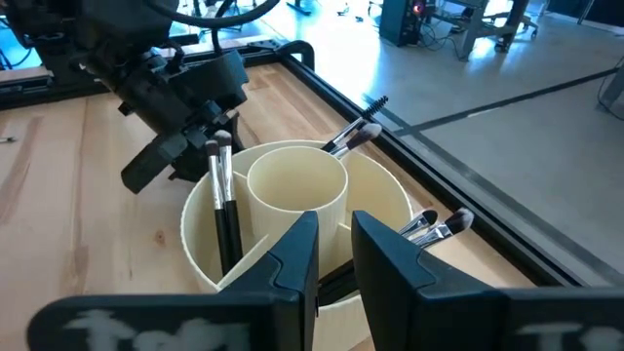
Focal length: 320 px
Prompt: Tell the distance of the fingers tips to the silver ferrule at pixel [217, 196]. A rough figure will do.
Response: 14 centimetres

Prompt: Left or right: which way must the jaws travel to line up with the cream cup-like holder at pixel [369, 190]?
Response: right

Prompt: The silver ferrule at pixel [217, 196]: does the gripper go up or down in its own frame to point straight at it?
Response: down

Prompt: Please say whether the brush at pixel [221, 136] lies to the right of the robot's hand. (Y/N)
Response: N

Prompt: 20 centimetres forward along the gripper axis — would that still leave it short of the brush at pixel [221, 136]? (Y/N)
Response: N

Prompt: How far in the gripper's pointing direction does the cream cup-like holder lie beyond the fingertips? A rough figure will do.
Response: 13 centimetres

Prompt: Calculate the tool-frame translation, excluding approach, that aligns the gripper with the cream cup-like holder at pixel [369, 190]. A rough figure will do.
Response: 3 centimetres to the right; 4 centimetres down

